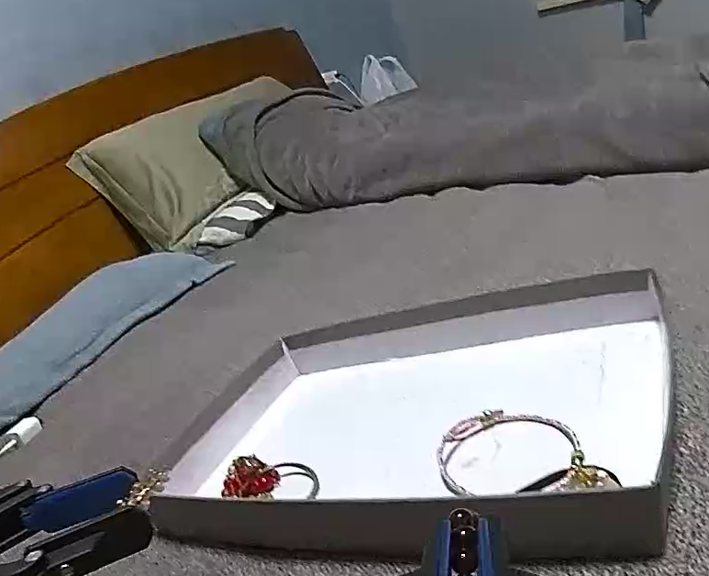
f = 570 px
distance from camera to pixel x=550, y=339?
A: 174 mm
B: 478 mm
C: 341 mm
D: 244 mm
C: 341 mm

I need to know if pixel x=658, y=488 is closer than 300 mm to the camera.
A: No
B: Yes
B: Yes

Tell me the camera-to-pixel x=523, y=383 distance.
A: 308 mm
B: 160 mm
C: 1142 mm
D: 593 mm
A: 308 mm

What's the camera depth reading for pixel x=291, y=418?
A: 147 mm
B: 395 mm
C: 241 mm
B: 395 mm

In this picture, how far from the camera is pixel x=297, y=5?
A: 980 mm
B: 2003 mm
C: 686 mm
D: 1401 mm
B: 2003 mm

